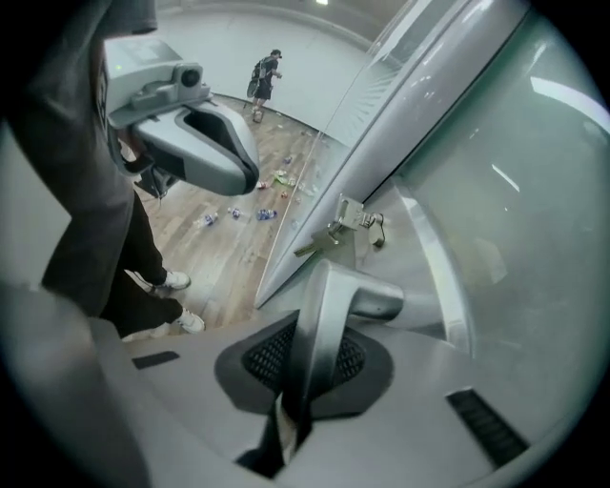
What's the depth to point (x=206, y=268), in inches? 42.4 in.
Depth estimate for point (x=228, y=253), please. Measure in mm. 1204 mm.
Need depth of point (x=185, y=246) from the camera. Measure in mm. 1091 mm.
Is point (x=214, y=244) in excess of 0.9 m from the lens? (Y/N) Y.
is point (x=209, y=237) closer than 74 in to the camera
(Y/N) Y.
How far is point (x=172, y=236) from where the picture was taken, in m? 1.083 m.
